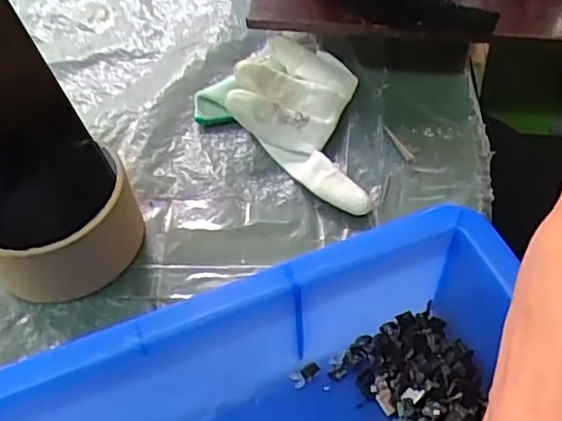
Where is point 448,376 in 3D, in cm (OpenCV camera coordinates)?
(7.4, 7.4, 26.7)

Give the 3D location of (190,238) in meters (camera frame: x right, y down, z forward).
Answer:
(-0.052, 0.016, 0.355)

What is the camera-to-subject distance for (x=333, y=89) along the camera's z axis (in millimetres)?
404

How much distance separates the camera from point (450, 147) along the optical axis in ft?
1.298

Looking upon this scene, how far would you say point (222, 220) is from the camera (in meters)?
0.360

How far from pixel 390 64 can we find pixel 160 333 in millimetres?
293

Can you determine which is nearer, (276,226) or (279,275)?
(279,275)

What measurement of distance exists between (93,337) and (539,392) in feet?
0.512

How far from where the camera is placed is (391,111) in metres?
0.413

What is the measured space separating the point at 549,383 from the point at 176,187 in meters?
0.266

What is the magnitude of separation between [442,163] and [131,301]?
0.676 ft

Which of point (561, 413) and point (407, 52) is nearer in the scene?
point (561, 413)

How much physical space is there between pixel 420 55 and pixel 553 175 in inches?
6.72

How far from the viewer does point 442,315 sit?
0.297 meters

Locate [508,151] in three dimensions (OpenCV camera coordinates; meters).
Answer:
(0.187, -0.049, 0.492)

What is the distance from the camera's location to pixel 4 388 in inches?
8.79

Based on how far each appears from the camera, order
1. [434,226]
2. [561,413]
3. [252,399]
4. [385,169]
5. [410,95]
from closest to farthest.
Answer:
[561,413]
[434,226]
[252,399]
[385,169]
[410,95]

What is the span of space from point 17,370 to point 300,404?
12.5cm

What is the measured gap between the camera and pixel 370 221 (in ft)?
1.169

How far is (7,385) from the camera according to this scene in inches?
8.81

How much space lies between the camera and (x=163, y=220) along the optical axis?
1.204 ft

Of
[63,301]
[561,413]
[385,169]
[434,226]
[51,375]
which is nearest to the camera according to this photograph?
[561,413]
